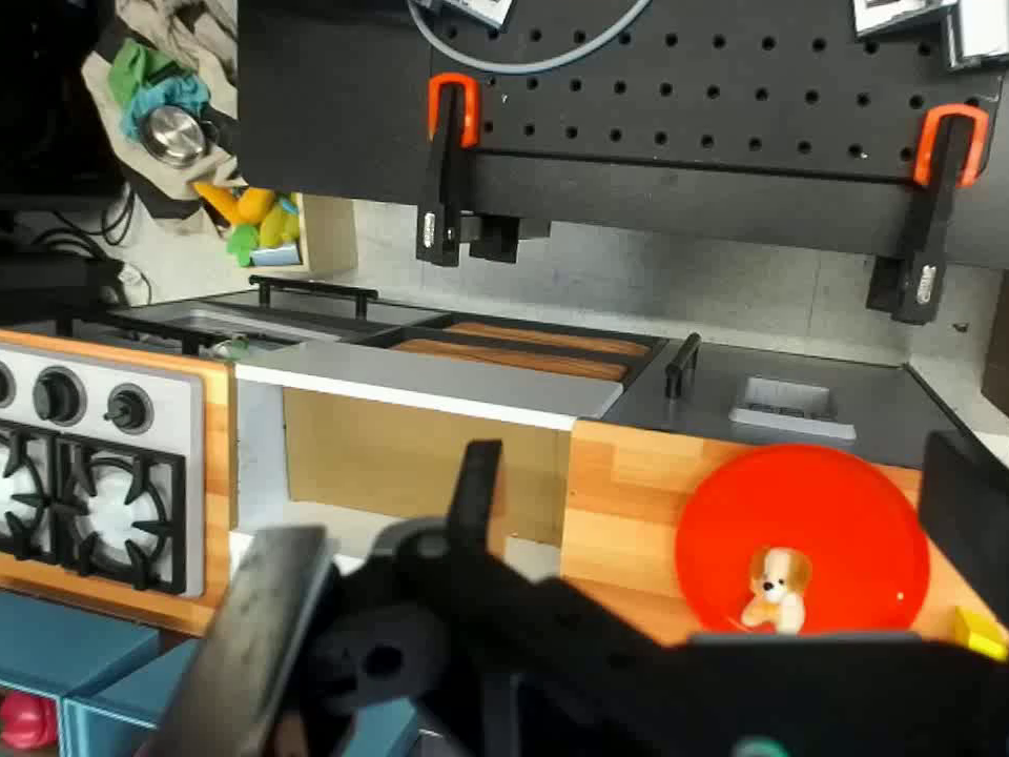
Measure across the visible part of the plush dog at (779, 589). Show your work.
Physical size ≈ 4.0 cm
Opposite edges: (750, 585), (803, 594)
Size in the image = √((803 − 750)² + (594 − 585)²) = 54 px
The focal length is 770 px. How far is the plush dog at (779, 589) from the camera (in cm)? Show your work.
Distance = focal length × physical size / size in the image = 770 × 4.0 / 54 = 57.0 cm
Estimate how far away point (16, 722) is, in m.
0.790
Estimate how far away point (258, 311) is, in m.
1.174
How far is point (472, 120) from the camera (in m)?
0.616
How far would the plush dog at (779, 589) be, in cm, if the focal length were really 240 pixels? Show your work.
Distance = focal length × physical size / size in the image = 240 × 4.0 / 54 = 17.8 cm
